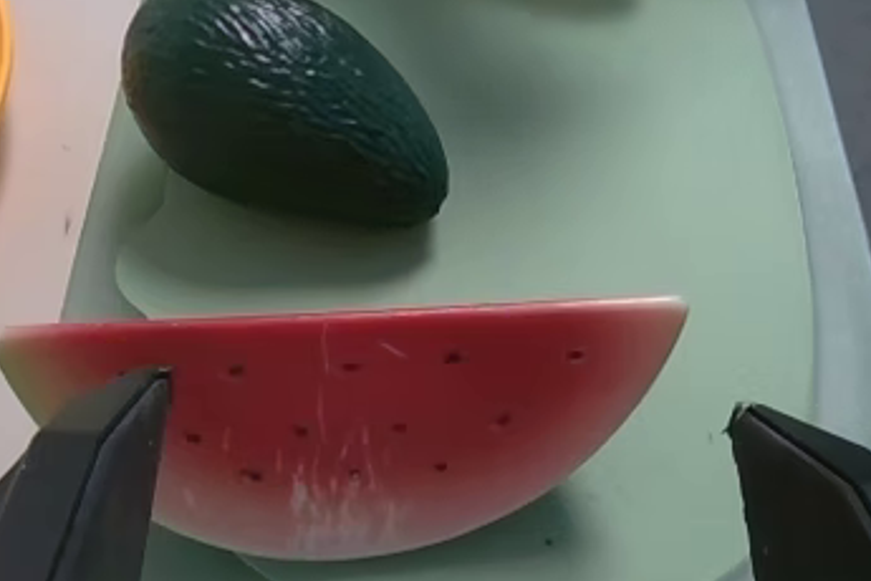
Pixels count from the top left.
Question: Of the left or right border of the picture, which does the avocado sit nearer to?
Answer: Left

Question: Gust hitting the avocado on its centre-facing side: would it move left or right in the photo?
Answer: Left

